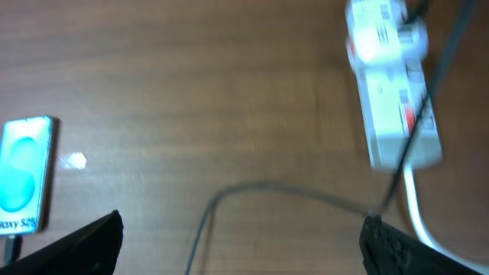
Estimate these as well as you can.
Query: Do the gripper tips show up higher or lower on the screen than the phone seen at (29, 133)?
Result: lower
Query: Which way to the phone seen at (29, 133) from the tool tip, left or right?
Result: left
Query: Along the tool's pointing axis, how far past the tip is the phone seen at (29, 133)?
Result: 21.7 cm
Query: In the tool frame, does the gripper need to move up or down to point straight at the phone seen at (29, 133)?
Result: down
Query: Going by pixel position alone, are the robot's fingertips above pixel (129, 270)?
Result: yes
